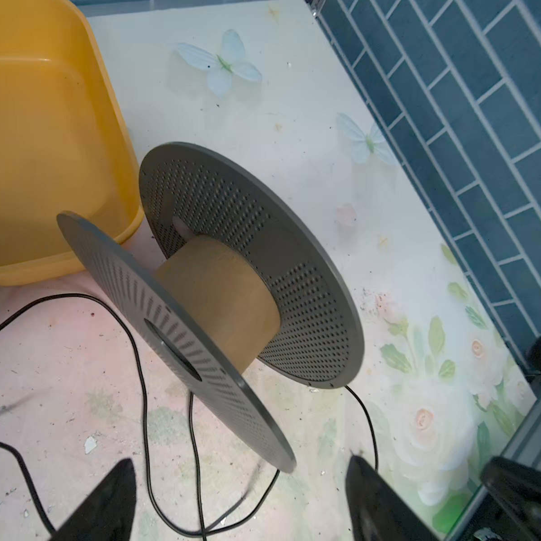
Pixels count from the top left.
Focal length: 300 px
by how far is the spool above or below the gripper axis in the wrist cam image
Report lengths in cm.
In the gripper frame, the vertical correction needed to align with the spool is 0.4 cm up.

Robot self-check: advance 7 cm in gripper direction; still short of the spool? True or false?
True.

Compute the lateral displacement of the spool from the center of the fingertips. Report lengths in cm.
The left-right offset of the spool with respect to the end effector is 0.9 cm left.

